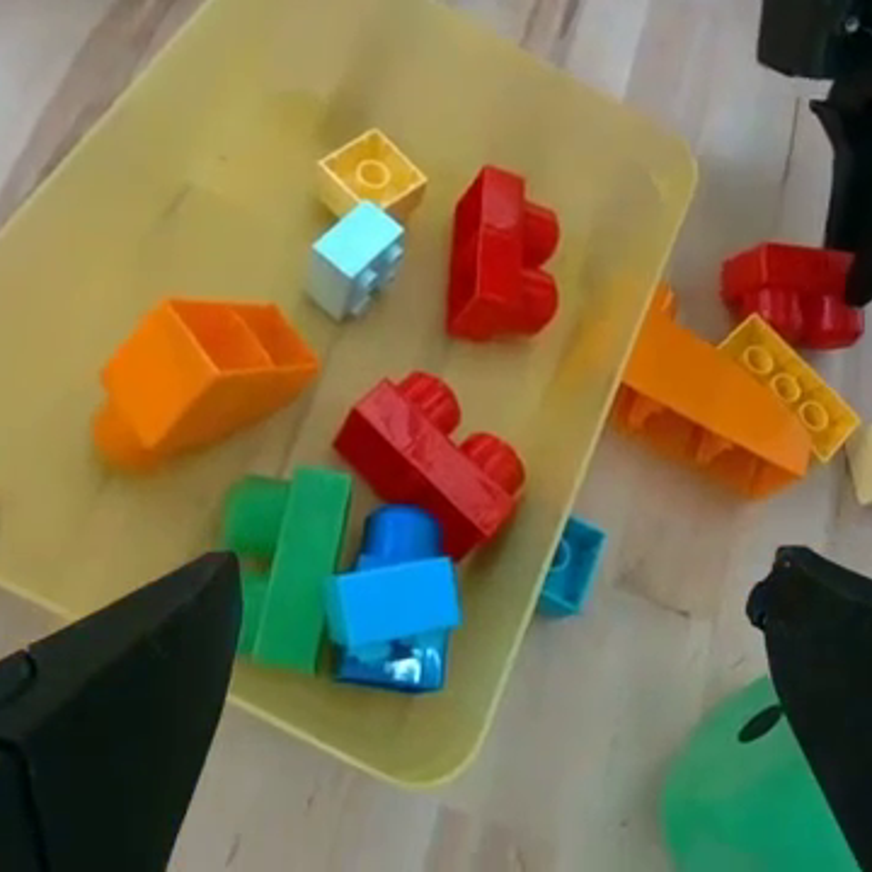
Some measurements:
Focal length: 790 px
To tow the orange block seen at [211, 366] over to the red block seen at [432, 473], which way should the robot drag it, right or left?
Right

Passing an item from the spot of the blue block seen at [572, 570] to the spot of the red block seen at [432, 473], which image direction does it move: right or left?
Left

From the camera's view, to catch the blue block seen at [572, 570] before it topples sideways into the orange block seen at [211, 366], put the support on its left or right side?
Left

